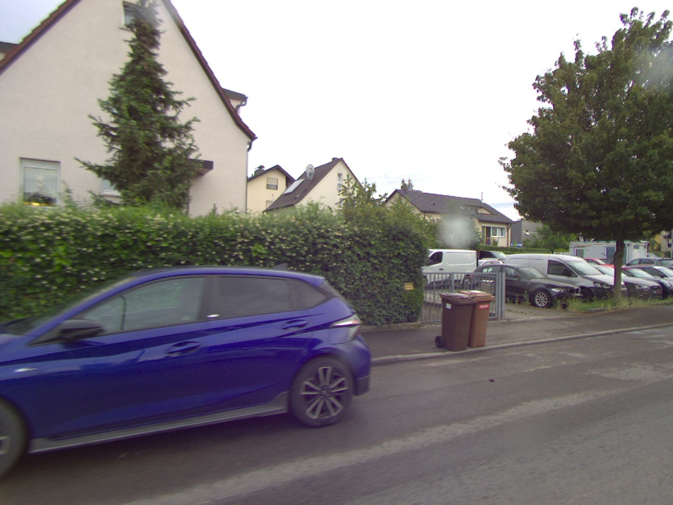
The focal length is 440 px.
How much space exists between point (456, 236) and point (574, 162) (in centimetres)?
2464

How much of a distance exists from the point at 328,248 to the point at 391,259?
146 centimetres

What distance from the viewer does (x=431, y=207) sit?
48159 millimetres

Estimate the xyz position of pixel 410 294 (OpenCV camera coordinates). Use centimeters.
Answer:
(155, 83, 906)

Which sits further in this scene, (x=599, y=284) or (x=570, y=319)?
(x=599, y=284)

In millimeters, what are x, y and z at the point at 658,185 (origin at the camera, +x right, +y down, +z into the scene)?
(8629, -1727, 11254)

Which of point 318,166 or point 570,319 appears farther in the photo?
point 318,166

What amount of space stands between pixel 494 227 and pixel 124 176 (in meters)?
49.0

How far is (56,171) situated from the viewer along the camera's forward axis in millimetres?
13489

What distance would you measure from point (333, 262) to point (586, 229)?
10540 mm

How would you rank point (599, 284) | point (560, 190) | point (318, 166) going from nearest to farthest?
point (560, 190) → point (599, 284) → point (318, 166)

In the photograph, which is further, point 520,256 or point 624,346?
point 520,256

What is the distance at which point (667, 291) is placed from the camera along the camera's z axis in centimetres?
1637

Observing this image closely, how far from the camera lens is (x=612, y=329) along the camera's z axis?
369 inches

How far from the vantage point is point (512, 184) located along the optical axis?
1475cm

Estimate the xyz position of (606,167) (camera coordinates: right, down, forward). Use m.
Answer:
(7.17, -2.17, 11.25)

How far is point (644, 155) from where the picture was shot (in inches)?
414

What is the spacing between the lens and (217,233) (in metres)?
7.23

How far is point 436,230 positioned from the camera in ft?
122

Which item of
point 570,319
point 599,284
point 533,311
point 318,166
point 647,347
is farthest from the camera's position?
point 318,166

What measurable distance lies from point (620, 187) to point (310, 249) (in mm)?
8615

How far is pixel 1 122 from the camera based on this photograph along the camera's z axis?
12.8m

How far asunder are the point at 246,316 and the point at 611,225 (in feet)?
44.8
